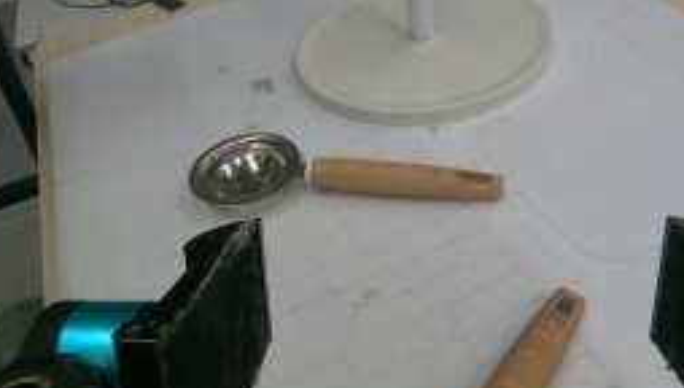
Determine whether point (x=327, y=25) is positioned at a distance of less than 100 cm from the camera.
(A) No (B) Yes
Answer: B
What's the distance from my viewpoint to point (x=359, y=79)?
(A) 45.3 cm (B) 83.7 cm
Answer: A
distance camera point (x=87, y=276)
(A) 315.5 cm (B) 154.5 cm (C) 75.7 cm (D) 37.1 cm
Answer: D
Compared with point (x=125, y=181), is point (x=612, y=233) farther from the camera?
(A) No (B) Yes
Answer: A
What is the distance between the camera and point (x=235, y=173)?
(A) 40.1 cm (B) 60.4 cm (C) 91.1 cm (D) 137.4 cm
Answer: A
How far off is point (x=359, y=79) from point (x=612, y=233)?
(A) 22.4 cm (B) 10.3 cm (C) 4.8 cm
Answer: A
